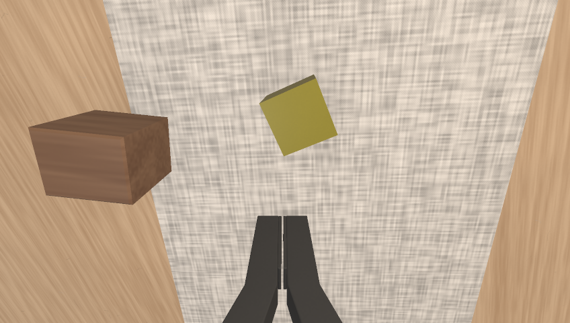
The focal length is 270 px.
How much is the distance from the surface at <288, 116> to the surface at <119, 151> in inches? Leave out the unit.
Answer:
2.9
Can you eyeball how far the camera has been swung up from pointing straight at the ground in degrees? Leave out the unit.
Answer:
21
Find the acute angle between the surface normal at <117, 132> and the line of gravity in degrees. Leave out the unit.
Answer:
90
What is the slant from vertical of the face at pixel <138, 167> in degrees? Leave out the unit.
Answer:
0
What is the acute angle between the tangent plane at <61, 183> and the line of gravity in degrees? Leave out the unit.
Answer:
90
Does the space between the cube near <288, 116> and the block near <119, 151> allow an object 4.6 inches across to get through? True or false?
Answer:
false
